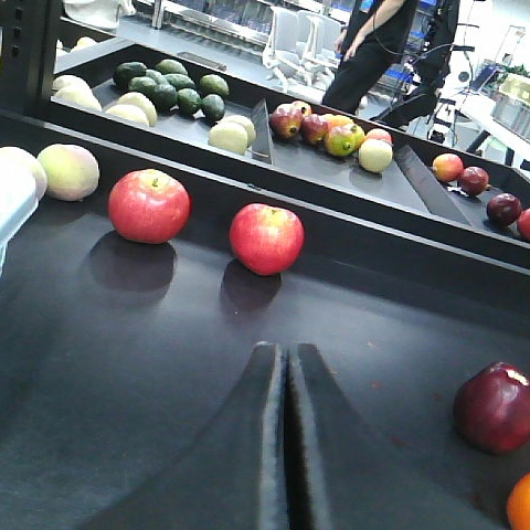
Q: If the camera's axes are x right, y down, z forward, what are the coordinates of the red apple relative to the camera, in cm?
A: (-16.5, -5.3, 66.0)
